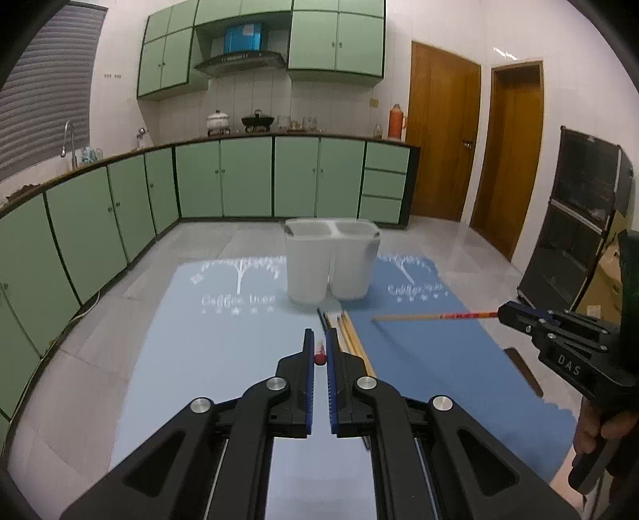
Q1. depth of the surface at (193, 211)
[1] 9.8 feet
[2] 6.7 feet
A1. 2

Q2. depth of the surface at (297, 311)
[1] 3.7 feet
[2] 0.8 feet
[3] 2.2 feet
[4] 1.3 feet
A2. 4

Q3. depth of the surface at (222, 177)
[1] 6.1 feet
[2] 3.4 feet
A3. 1

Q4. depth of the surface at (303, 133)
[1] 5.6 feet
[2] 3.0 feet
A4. 1

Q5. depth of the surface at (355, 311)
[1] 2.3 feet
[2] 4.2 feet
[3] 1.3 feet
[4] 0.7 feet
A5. 3

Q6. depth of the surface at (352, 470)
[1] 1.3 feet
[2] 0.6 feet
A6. 2

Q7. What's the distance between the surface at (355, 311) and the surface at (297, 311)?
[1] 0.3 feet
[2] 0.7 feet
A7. 1

